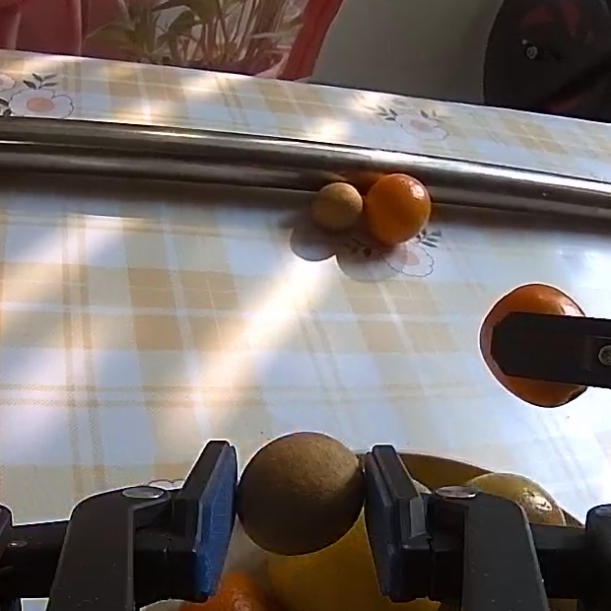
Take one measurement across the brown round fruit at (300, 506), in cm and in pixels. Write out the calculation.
Actual size: about 2.3 cm
Edges: (300, 433), (300, 554)
Size in the image = 554 - 433 = 121 px
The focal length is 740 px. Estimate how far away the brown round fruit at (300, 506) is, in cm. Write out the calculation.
Depth = focal length * actual size / size in the image = 740 * 2.3 / 121 = 14.1 cm
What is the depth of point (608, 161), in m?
0.58
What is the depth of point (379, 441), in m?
0.29
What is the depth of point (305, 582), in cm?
18.9
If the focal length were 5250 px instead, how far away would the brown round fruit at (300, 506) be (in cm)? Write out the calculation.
Depth = focal length * actual size / size in the image = 5250 * 2.3 / 121 = 99.8 cm
